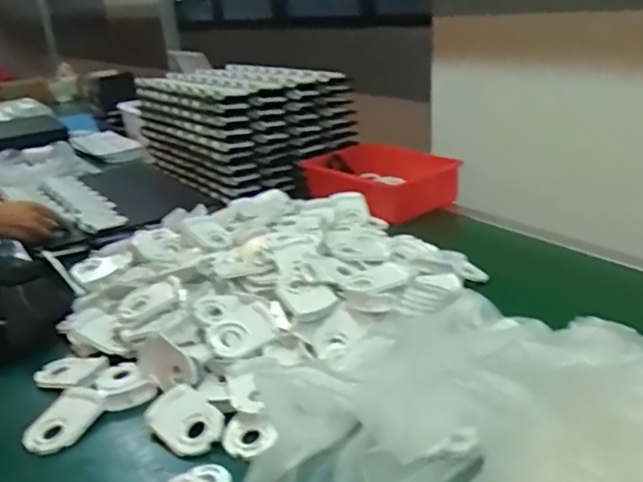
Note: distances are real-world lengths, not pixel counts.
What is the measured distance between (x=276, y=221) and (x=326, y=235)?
0.353 feet

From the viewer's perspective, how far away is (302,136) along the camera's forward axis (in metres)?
1.381

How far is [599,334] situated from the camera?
22.50 inches

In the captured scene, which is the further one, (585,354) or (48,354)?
(48,354)

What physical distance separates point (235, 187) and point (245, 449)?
0.784 meters

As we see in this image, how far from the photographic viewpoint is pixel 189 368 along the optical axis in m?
0.676

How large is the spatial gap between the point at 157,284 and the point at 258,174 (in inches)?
22.51

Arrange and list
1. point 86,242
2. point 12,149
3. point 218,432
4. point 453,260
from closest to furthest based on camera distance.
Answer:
point 218,432 → point 453,260 → point 86,242 → point 12,149

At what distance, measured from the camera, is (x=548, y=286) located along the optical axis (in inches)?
39.89

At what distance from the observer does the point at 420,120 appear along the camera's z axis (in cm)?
160.5

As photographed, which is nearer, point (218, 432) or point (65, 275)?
point (218, 432)

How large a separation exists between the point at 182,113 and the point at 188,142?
0.094 meters

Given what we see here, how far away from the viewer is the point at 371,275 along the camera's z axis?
749 mm

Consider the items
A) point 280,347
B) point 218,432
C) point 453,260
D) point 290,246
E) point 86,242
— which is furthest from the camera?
point 86,242

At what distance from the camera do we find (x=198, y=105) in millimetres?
1248

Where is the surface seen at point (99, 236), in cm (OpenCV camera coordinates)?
(-41.9, -0.8, 112.4)

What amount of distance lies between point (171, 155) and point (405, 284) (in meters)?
0.965

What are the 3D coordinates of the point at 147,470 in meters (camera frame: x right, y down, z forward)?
(-0.170, 0.225, 0.583)

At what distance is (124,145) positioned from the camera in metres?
1.961

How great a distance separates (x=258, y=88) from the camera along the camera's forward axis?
50.21 inches

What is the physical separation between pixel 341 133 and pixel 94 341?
855mm

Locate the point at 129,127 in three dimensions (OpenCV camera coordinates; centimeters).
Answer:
(-68.3, -40.3, 211.9)

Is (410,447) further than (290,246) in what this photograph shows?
No
